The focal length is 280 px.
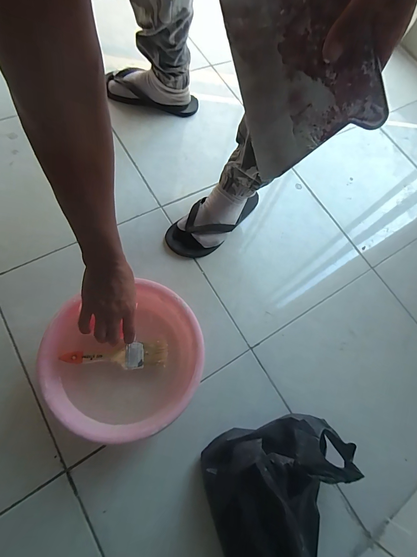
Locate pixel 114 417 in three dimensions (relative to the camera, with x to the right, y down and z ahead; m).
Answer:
(-0.164, 0.242, 0.491)

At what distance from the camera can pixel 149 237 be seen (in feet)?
2.197

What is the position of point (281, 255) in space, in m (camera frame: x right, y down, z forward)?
(0.185, -0.057, 0.714)

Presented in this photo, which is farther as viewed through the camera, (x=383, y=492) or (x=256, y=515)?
(x=383, y=492)

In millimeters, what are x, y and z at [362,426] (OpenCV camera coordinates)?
(328, 313, 600)

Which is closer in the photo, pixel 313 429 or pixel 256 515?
pixel 256 515

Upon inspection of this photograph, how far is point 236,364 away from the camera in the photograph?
606 millimetres

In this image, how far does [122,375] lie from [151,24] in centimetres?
70.3

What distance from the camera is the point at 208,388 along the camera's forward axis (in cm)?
58.9

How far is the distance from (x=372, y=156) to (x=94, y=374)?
0.976 m

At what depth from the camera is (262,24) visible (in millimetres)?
258

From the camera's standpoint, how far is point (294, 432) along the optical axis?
492 millimetres

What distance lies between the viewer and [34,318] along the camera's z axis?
1.885 feet

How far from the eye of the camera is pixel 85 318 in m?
0.456

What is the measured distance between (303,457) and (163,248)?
48.9cm

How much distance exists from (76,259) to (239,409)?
476 mm

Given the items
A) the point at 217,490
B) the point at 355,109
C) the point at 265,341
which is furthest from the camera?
the point at 265,341

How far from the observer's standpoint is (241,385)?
0.595 meters

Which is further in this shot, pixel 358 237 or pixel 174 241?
pixel 358 237

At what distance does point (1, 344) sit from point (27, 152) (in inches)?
18.24

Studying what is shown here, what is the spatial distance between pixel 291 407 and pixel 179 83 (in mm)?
808

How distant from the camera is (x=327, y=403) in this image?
1.975ft

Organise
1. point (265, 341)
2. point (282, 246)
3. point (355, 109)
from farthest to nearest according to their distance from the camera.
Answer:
1. point (282, 246)
2. point (265, 341)
3. point (355, 109)
